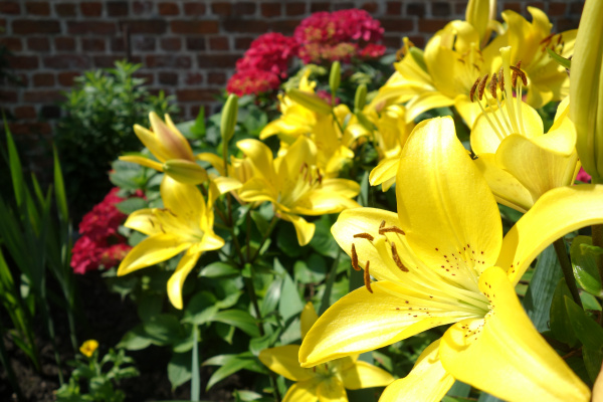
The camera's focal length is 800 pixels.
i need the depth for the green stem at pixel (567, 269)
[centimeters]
59.4cm
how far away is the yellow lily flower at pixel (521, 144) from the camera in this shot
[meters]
0.576m
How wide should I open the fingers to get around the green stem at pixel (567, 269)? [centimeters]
0.7cm
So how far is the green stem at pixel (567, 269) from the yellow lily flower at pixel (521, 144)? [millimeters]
102mm
